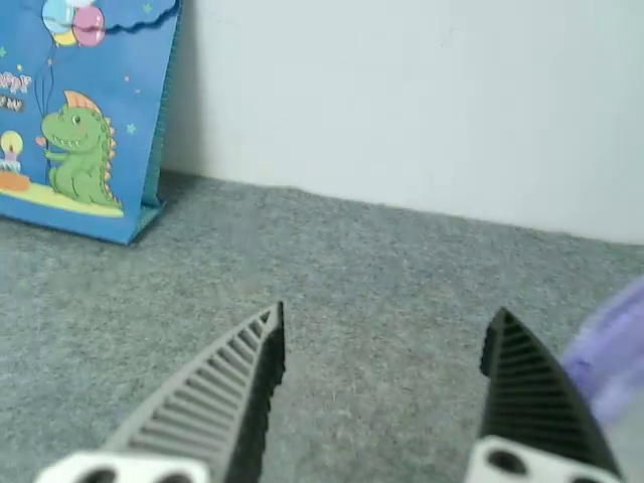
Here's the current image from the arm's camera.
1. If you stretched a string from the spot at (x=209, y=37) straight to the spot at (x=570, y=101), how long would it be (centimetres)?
Looks like 36.0 centimetres.
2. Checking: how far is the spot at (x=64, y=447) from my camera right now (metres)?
Somewhere near 0.286 metres.
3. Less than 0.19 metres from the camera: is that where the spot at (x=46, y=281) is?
No.
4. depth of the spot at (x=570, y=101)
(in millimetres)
446 millimetres, roughly.
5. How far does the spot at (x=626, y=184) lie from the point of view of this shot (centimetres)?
48.6 centimetres.
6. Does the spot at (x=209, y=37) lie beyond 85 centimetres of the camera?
No.
